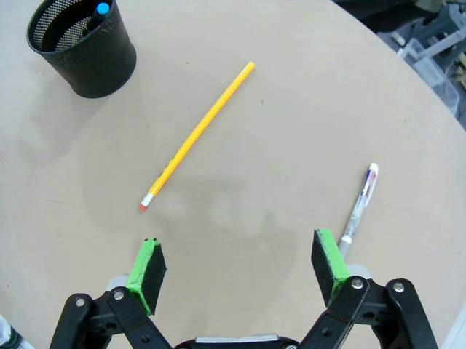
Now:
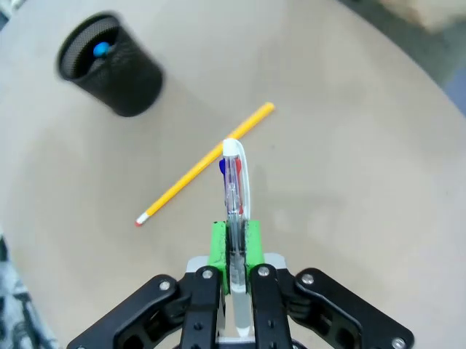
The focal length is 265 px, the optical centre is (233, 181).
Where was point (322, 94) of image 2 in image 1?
[291, 52]
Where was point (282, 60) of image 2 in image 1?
[250, 26]
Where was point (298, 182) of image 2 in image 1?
[291, 131]
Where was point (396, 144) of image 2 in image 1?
[359, 88]
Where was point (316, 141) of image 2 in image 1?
[297, 93]
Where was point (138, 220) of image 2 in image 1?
[143, 202]
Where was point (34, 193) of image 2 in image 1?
out of view
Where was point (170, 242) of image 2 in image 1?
[183, 217]
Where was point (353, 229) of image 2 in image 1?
[345, 162]
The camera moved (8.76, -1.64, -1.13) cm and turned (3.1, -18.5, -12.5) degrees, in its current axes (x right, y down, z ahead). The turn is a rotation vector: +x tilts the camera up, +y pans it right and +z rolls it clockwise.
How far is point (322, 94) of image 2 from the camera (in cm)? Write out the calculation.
Match in image 1: (291, 52)
Lens distortion: too large to triangulate
Depth by eye ~ 25.1 cm
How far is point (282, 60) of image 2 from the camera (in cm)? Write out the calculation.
Match in image 1: (250, 26)
Lens distortion: too large to triangulate
Depth by eye ~ 26.3 cm
